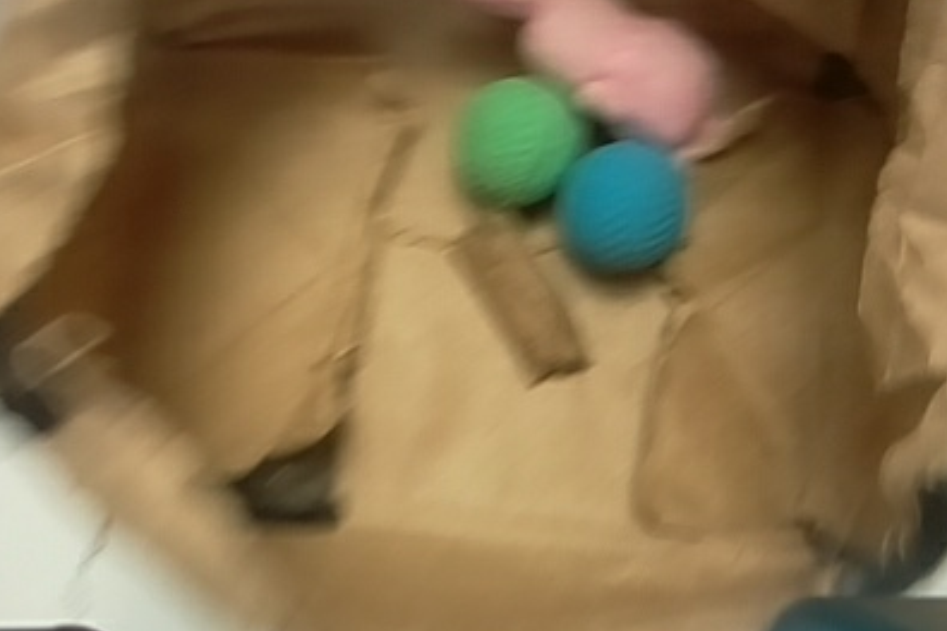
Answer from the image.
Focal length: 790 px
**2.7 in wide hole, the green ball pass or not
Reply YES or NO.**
YES

